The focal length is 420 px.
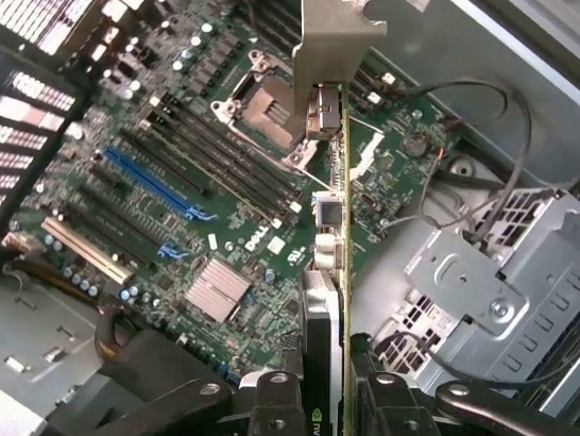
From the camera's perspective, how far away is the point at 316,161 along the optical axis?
1.221 ft

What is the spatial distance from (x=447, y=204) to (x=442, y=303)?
0.126m

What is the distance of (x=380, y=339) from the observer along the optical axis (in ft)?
1.282

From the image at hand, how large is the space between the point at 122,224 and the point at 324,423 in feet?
0.993

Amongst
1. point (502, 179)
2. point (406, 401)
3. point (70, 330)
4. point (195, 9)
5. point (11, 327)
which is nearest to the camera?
point (406, 401)

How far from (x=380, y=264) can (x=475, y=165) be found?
0.427 feet

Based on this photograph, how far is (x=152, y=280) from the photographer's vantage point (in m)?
0.379

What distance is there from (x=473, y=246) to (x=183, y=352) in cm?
25.2

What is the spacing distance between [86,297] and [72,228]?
0.063m

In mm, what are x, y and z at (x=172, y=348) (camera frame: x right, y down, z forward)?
(-97, 108, 347)

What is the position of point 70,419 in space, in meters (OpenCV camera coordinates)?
(-0.127, 0.116, 0.240)

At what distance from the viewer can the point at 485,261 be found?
297 millimetres

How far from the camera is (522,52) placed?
0.224 metres

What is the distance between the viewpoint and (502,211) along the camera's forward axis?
35.4 cm

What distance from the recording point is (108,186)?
14.68 inches

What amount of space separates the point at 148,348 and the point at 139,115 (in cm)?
19.8

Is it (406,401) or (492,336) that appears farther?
(492,336)

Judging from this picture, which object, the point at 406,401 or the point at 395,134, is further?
the point at 395,134

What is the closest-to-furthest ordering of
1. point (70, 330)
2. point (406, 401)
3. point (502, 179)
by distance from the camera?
point (406, 401)
point (70, 330)
point (502, 179)

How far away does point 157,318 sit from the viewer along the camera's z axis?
37.5 cm

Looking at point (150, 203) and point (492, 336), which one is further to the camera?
point (150, 203)

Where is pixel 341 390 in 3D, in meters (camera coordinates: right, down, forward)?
(0.016, 0.053, 0.126)

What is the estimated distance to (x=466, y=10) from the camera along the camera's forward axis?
22.4 centimetres
